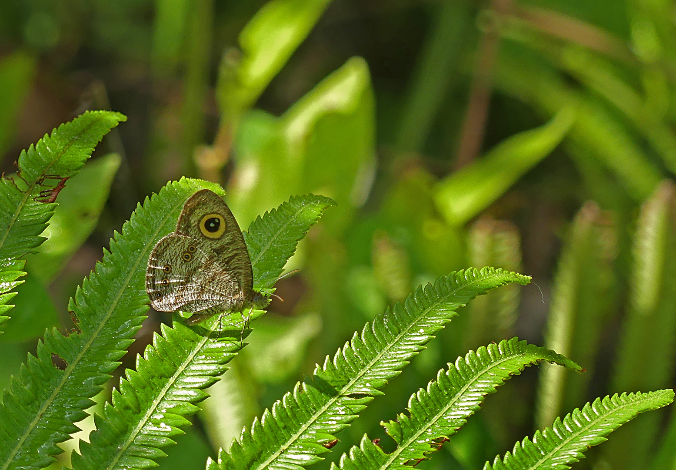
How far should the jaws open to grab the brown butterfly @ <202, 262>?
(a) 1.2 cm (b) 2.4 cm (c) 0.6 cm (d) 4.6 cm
b
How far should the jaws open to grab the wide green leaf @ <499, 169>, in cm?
1.1 cm
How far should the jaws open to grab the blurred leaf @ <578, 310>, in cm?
1.4 cm
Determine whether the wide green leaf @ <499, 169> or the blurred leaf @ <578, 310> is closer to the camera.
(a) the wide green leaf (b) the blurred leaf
b
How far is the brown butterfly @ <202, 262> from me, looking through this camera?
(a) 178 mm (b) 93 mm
a
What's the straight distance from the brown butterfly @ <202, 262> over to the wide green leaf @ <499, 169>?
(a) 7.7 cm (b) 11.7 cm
b
